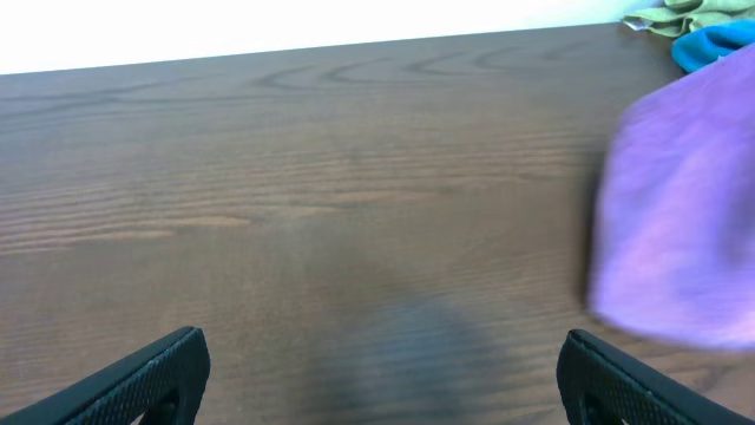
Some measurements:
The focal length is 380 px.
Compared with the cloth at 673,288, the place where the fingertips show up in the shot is lower.
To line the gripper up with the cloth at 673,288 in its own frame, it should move 19.4 cm right and 8.3 cm down.
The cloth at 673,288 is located 25.0 cm from the end effector's fingertips.
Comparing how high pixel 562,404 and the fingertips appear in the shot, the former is lower.
